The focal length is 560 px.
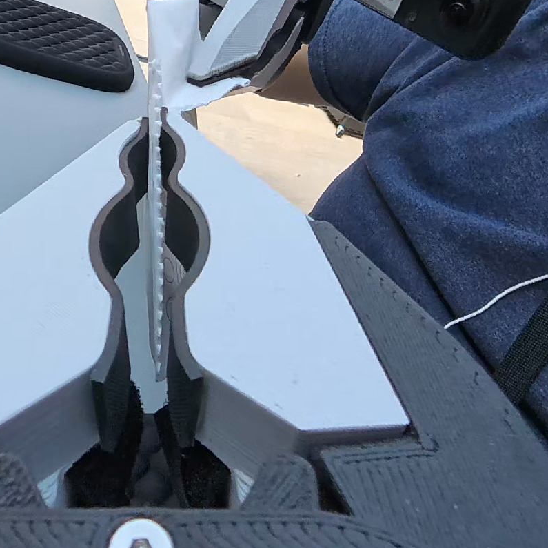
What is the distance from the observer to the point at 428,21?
27.3cm

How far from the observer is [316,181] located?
7.480 ft

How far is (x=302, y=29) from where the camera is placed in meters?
0.257

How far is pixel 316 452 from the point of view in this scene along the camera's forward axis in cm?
7.0

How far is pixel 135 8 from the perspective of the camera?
2.497 metres

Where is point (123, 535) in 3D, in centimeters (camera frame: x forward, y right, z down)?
(5.6, -1.5, 2.4)

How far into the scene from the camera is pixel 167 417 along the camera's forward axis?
0.319 metres

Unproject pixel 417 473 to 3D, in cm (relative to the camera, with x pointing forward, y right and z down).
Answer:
(7.0, 1.4, 2.0)

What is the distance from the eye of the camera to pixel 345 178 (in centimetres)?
42.7

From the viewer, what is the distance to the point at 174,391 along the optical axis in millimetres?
78

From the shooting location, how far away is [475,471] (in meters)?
0.071
